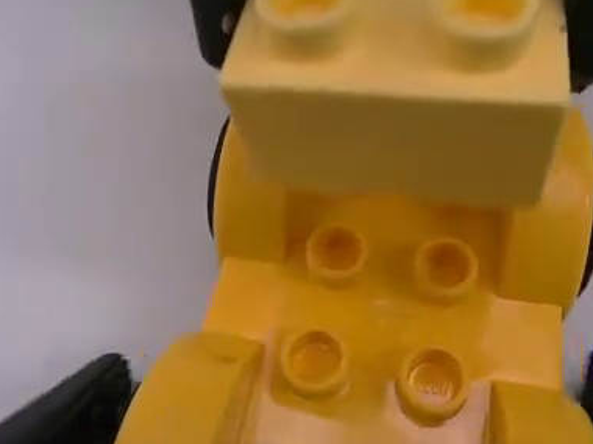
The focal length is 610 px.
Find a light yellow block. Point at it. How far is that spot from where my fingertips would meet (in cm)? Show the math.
Where the fingertips would meet: at (359, 383), depth ≈ 9.5 cm
Light yellow block: at (397, 63), depth ≈ 5.6 cm
Ahead = object depth - fingertip depth = 5.6 - 9.5 = -3.9 cm
Right of the fingertips ≈ 0.3 cm
Down from the fingertips ≈ -4.4 cm
Total distance = √(ahead² + right² + down²) = √((-3.9)² + 0.3² + (-4.4)²) = 5.9 cm
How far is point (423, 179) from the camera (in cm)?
6.5
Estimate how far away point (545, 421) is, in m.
0.07
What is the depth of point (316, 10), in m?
0.06
